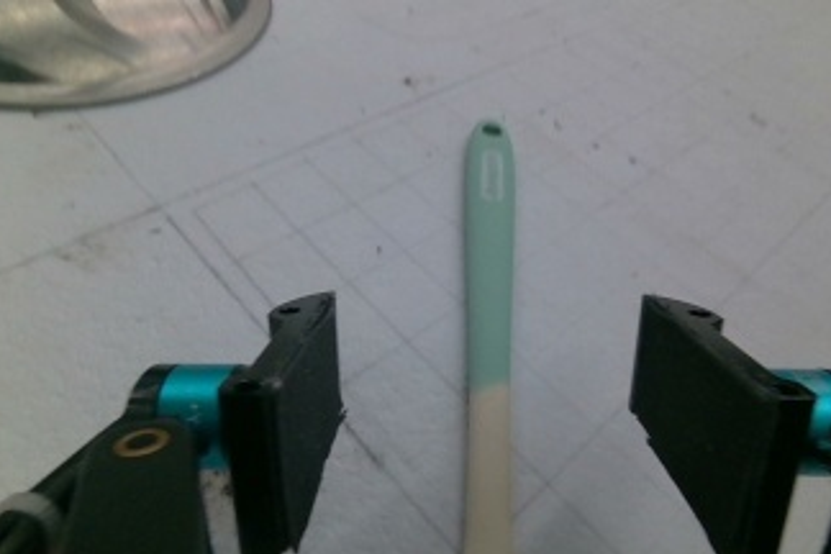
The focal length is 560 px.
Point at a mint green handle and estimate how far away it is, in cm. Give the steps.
Position in the image: (491, 173)
Endpoints: (465, 256), (511, 256)
Size in the image = 511 - 465 = 46 px
True size ≈ 1.4 cm
Distance from the camera = focal length * true size / size in the image = 560 * 1.4 / 46 = 17.0 cm
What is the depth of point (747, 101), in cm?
24.2
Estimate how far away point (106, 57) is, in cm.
19.5
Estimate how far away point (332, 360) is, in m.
0.091
